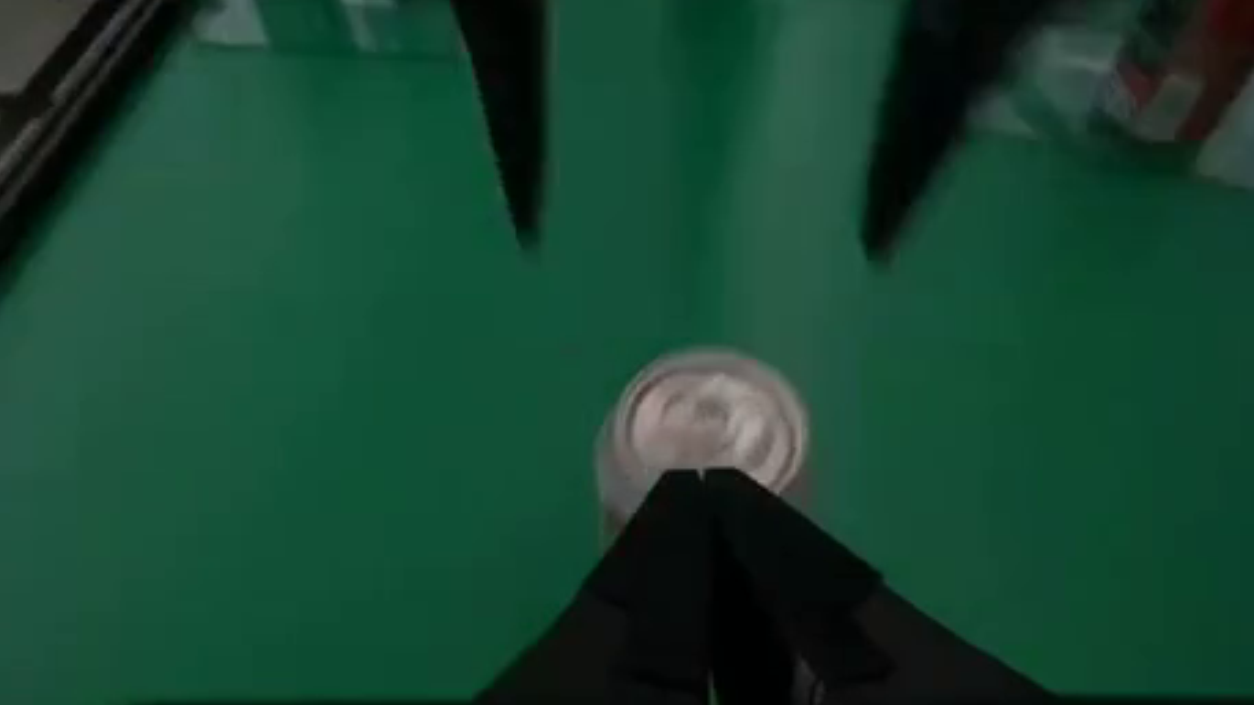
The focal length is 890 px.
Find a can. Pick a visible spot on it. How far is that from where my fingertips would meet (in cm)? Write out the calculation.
Where the fingertips would meet: at (692, 511), depth ~ 11.0 cm
Can: at (701, 429), depth ~ 25.5 cm
Forward = object depth - fingertip depth = 25.5 - 11.0 = 14.5 cm
Right of the fingertips ~ 1.6 cm
Down from the fingertips ~ 0.2 cm
Straight-line distance = sqrt(forward**2 + right**2 + down**2) = sqrt(14.5**2 + 1.6**2 + 0.2**2) = 14.6 cm
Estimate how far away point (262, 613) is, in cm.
35.2
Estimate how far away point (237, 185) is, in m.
0.497
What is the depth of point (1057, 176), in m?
0.500
